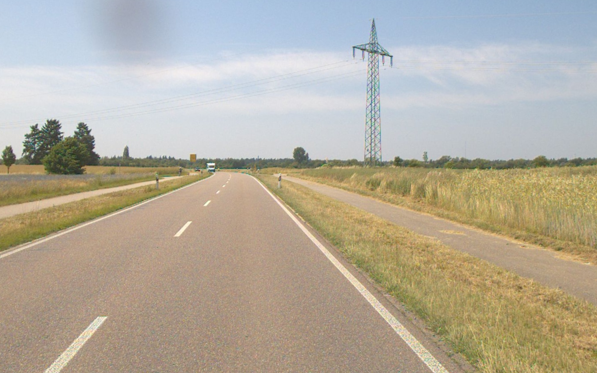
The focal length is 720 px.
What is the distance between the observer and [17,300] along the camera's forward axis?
26.6 ft

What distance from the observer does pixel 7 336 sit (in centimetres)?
634

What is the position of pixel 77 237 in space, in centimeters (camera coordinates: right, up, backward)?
(-484, -108, -1555)

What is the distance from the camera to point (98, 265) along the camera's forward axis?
11.0 metres

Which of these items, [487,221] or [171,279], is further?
[487,221]

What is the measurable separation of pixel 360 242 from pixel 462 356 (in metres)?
7.74

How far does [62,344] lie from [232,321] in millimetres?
1678

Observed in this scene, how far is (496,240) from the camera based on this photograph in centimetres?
1858

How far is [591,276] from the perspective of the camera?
1280 cm

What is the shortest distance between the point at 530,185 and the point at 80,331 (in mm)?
17563

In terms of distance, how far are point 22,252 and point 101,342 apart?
7.44 metres

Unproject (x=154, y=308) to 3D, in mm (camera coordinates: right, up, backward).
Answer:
(-1561, -1263, -7734)

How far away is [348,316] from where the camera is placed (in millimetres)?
7396

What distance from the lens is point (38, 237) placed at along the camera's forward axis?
51.0 feet

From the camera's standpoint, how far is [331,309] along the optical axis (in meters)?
7.80

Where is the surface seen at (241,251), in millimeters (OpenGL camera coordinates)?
(-1031, -1111, -12884)

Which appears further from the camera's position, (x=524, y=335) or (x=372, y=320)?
(x=372, y=320)

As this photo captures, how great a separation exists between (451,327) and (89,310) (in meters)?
3.72

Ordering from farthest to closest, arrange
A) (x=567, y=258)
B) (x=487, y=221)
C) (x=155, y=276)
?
(x=487, y=221), (x=567, y=258), (x=155, y=276)

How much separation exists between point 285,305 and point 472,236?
40.8ft

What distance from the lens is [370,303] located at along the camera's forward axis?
821cm

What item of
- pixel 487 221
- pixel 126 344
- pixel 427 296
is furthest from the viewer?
pixel 487 221
